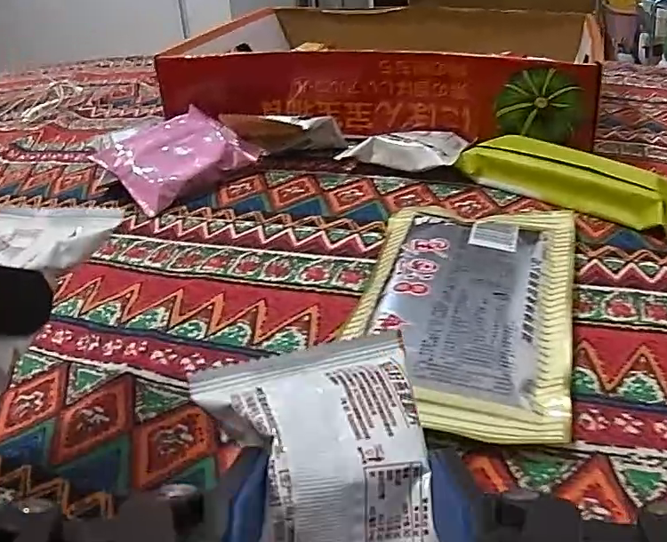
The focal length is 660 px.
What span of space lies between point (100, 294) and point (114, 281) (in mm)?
13

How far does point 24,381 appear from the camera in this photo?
0.26 metres

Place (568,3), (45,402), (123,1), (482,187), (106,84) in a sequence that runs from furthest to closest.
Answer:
(123,1) → (568,3) → (106,84) → (482,187) → (45,402)

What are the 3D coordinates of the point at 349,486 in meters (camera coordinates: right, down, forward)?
(0.003, 0.046, 0.137)

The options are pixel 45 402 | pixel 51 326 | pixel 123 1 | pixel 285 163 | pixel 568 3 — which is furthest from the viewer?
pixel 123 1

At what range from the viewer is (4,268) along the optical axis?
0.495ft

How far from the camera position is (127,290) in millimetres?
321

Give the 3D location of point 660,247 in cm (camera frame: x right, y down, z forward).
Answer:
(17.2, -1.4, 31.9)

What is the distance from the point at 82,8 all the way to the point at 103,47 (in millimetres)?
244

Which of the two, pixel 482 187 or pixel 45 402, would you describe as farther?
pixel 482 187

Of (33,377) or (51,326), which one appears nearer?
(33,377)

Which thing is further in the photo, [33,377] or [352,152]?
[352,152]

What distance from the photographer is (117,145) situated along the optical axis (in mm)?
418

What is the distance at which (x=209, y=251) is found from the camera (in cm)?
34.8

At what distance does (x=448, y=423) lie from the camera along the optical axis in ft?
0.71

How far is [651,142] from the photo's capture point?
45.4 centimetres

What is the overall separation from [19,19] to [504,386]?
3699 mm

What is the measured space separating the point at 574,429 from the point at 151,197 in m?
0.28

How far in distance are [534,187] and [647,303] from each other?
4.65 inches

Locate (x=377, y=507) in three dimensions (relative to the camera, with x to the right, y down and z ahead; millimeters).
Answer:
(9, 51, 136)

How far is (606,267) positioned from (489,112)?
15.8cm

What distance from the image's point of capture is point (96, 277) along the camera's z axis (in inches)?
13.18

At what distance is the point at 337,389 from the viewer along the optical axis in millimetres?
153
